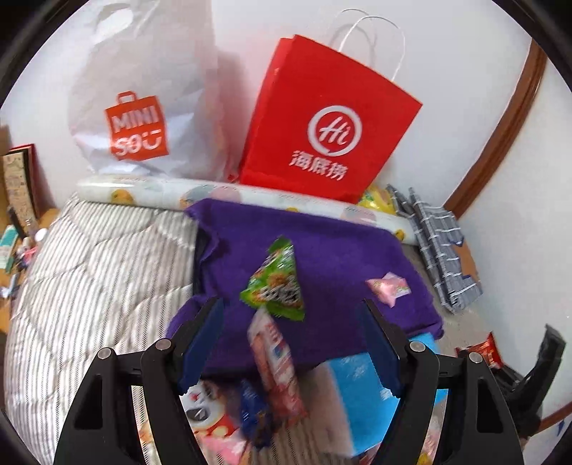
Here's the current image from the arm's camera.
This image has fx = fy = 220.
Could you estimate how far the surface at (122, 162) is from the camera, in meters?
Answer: Around 0.217 meters
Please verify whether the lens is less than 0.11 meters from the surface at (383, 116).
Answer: No
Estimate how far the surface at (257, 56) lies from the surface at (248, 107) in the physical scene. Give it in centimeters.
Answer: Around 9.9 centimeters
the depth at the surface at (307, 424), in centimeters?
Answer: Around 15.1 centimeters
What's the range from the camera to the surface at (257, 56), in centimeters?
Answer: Around 26.3 centimeters
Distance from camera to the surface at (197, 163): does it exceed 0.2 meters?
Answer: Yes
